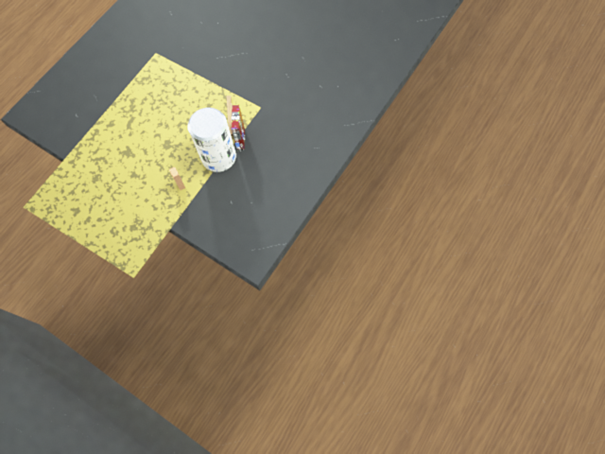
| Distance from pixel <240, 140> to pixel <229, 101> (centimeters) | 11.6 cm |
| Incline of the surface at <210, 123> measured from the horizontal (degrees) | 0° |
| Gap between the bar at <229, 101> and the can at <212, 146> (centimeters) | 1.7 cm |
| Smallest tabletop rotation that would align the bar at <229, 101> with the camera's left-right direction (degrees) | 84° |
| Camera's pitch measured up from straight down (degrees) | 21° |
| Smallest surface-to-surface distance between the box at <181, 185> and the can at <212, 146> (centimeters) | 5.0 cm |
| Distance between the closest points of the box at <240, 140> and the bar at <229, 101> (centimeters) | 0.8 cm |
